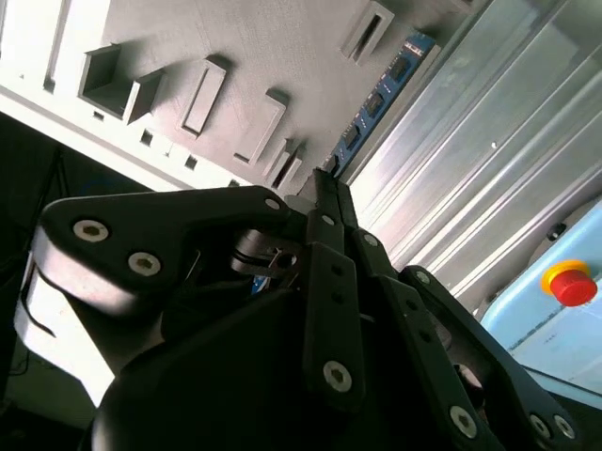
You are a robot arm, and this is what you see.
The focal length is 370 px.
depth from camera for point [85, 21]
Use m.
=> roughly 0.256 meters
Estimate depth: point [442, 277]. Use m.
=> roughly 0.358 meters
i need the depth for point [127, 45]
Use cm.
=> roughly 25.8 centimeters
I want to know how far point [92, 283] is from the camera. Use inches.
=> roughly 2.7 inches
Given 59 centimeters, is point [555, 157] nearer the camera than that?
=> yes
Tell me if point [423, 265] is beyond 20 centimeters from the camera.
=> yes
